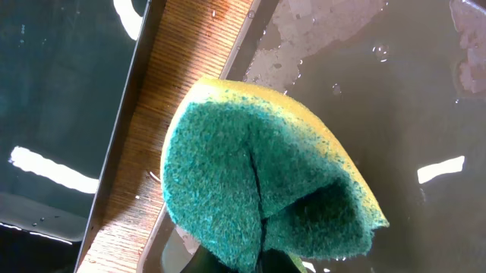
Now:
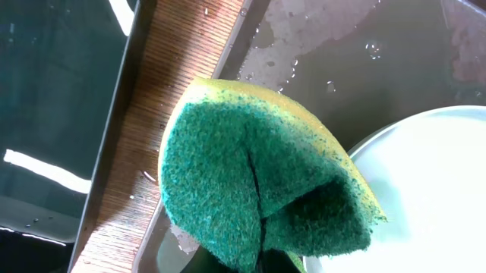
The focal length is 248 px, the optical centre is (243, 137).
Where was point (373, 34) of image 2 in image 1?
[380, 37]
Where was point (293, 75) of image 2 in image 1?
[299, 76]
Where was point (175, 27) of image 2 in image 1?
[183, 29]
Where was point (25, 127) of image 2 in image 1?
[33, 127]
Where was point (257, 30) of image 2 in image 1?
[264, 32]
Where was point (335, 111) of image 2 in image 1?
[341, 113]
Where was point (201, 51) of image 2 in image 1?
[208, 52]
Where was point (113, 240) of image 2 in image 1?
[118, 239]
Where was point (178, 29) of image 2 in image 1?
[185, 31]
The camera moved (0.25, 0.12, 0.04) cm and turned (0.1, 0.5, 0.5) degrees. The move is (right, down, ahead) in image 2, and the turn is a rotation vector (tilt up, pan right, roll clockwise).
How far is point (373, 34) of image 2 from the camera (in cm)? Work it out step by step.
Same point in image 1: (380, 37)
Lens distortion: small
Corrected for the turn = (380, 37) rotated by (-0.1, -0.5, -0.5) degrees = (376, 37)
Shift in x = 376 - 373 = 3 px, too small to triangulate
Depth ≈ 15.0 cm
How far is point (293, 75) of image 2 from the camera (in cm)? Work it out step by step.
Same point in image 1: (299, 76)
Lens distortion: small
Corrected for the turn = (299, 76) rotated by (-0.1, -0.5, -0.5) degrees = (296, 76)
Shift in x = 296 - 293 = 3 px, too small to triangulate
Depth ≈ 15.5 cm
